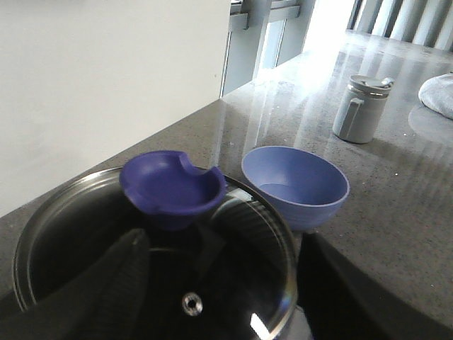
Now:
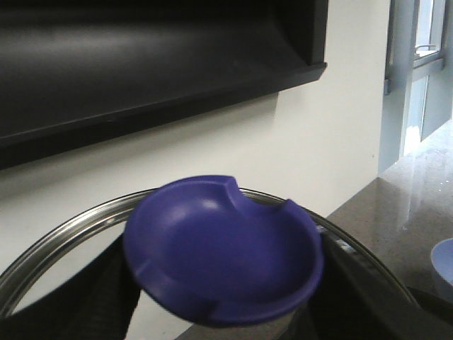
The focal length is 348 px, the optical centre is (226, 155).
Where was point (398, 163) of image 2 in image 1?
[240, 88]
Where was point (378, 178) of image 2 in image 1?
[219, 99]
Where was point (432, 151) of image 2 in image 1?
[272, 82]
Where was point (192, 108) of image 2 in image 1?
out of view
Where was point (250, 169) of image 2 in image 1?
[49, 52]
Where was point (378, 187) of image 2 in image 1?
[217, 107]
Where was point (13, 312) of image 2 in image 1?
on the gripper
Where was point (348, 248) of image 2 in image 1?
on the gripper
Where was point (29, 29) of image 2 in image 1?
out of view
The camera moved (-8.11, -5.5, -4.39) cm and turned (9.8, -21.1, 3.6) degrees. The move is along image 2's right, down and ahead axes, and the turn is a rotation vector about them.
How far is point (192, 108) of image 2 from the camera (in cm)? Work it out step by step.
Match in image 1: out of view, so can't triangulate
Depth by eye ≈ 32.6 cm
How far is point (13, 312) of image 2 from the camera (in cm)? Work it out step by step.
Match in image 1: it moves with the camera, so can't triangulate
Depth by eye ≈ 6.4 cm
